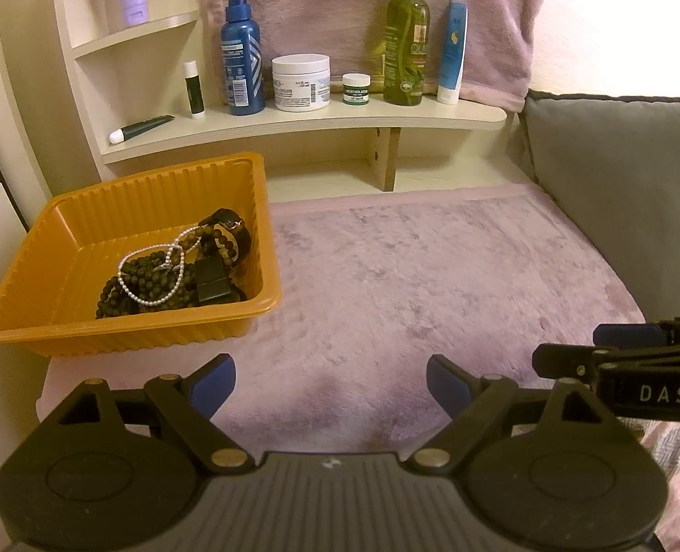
How far is the blue spray bottle at (243, 55) from where the picture was taken? Answer: 29.1 cm
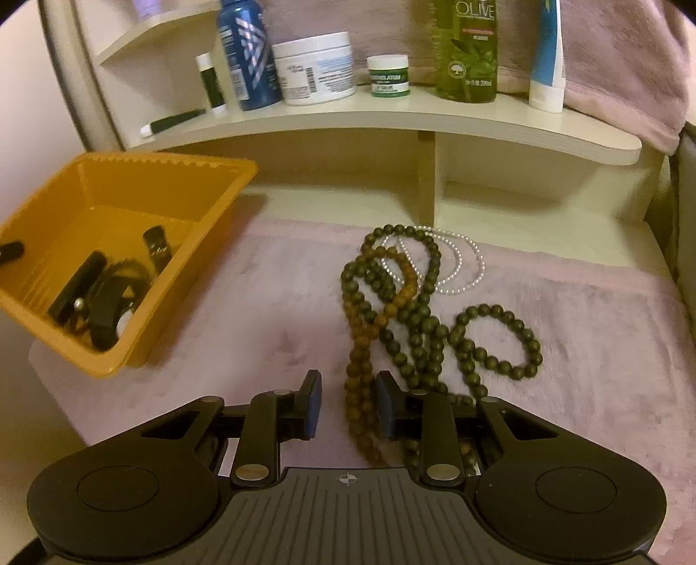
How far is the cream shelf at (391, 117) from where the picture was taken? Answer: 18.7 cm
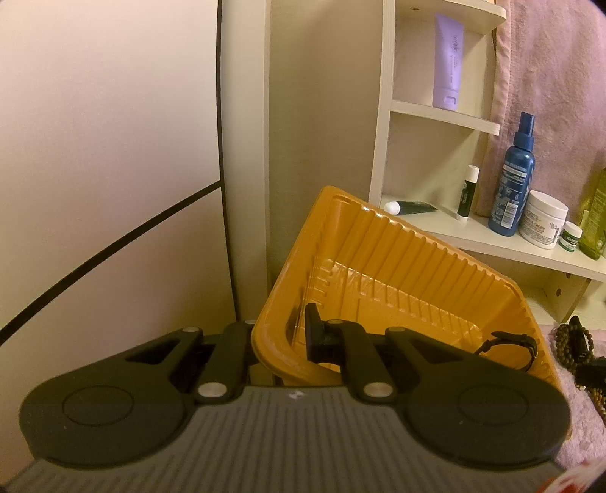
How far is the blue spray bottle at (511, 182) from where the picture was taken? Answer: 25.3 cm
